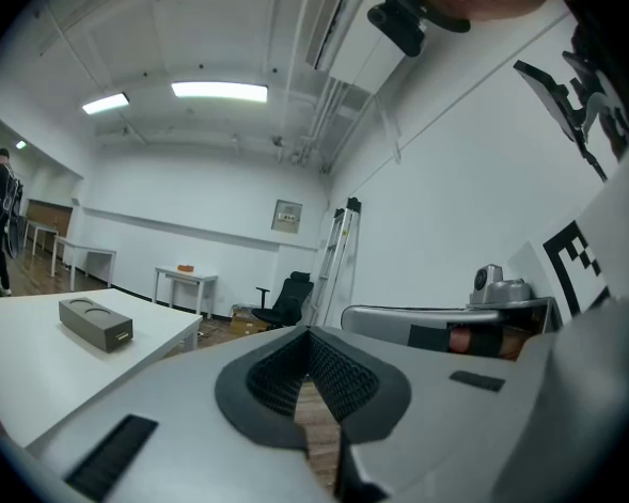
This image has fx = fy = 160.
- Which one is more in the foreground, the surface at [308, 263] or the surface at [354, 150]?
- The surface at [308, 263] and the surface at [354, 150] differ in depth, and the closer of them is the surface at [354, 150].
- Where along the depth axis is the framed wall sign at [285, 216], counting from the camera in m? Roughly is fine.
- Seen from the camera, the framed wall sign at [285, 216] lies at a depth of 2.7 meters.
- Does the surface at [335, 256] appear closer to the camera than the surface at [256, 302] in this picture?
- yes
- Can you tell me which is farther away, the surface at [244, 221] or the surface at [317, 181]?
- Of the surface at [244, 221] and the surface at [317, 181], the one farther from the camera is the surface at [317, 181].
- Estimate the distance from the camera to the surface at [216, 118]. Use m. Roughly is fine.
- Judging by eye, the surface at [216, 118] is 2.0 meters from the camera.
